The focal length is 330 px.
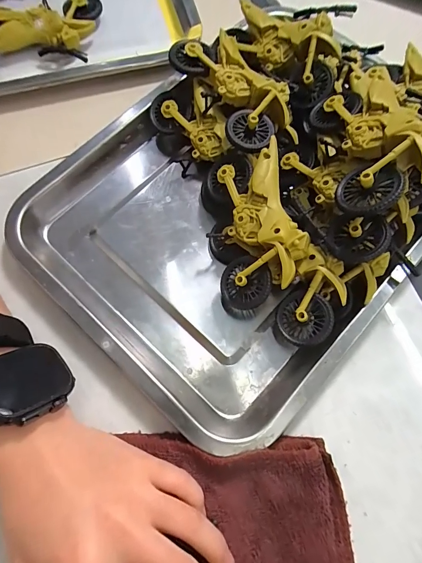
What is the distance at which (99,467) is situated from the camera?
0.192 m

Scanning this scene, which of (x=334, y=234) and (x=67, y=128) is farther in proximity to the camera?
(x=67, y=128)

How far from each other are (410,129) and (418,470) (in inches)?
8.75

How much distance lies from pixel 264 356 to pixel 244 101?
20.2 cm

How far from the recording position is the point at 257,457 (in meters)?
0.208

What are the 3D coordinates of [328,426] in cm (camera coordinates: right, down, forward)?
(8.3, 10.2, 23.5)

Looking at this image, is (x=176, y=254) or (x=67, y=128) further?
(x=67, y=128)

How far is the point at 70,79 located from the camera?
0.307 m

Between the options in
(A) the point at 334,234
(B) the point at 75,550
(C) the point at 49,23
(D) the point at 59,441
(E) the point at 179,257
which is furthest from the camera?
(C) the point at 49,23

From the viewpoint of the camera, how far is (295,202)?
259mm

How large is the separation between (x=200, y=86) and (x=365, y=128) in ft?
0.457

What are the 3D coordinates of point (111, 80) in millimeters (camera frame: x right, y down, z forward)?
(-94, -190, 313)

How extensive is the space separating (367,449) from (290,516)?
7.1 cm

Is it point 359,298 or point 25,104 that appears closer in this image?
point 359,298

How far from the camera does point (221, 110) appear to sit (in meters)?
0.271

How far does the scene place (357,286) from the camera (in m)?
0.239

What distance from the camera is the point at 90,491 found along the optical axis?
0.180 m

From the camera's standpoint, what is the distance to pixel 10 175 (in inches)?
11.46

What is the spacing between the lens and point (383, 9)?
43.6 cm

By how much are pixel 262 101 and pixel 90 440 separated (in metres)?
0.268

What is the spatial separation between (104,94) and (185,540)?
36.4cm

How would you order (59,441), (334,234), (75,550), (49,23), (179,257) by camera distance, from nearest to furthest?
(75,550) → (59,441) → (334,234) → (179,257) → (49,23)

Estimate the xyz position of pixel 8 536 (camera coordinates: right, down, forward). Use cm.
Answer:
(-10.6, 13.4, 17.4)
